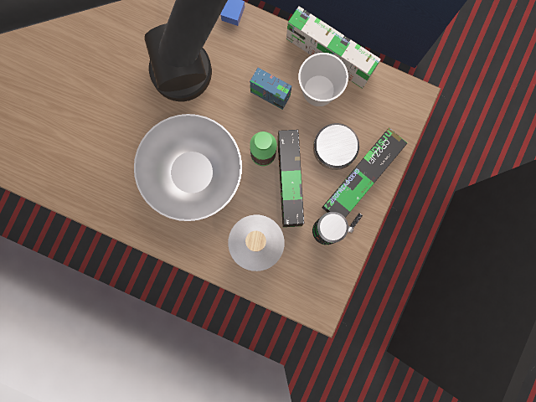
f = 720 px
[request] How far is the box seen at <332, 43> from where the picture was taken?
[reply] roughly 4.2 feet
[request] How far from the camera would you say the spot at pixel <419, 163> is?
[reply] roughly 7.4 feet
[request] Tell me the distance between the can seen at <336, 146> and the cup seen at <322, 79>.
[reply] roughly 0.5 feet
[request] What's the distance to the spot at pixel <423, 142> from the camera position?
[reply] roughly 7.4 feet
[request] What's the depth to the bottle seen at <263, 148>?
[reply] roughly 4.0 feet
[request] How far off is the spot at pixel <203, 119> from whoever took this picture?
[reply] roughly 4.3 feet
